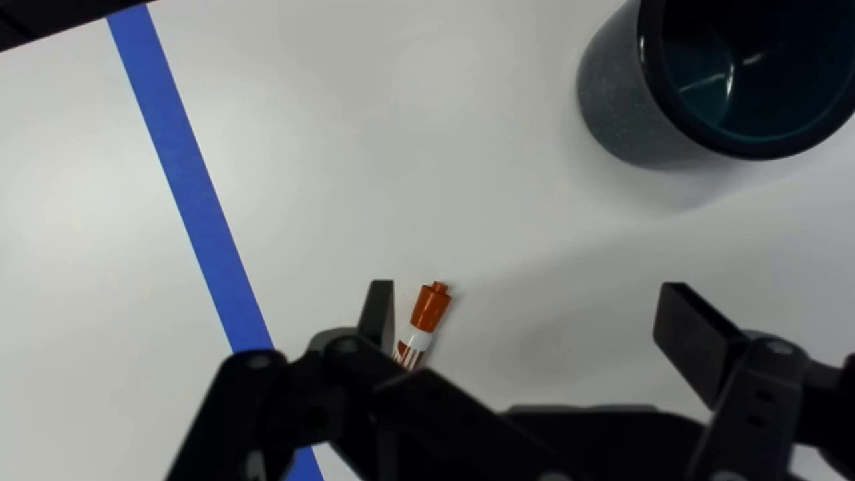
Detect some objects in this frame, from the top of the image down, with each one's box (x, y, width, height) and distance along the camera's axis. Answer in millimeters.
1. dark teal mug: [578, 0, 277, 167]; 185 mm
2. blue tape strip: [107, 5, 216, 476]; 272 mm
3. orange and white marker: [392, 281, 59, 90]; 286 mm

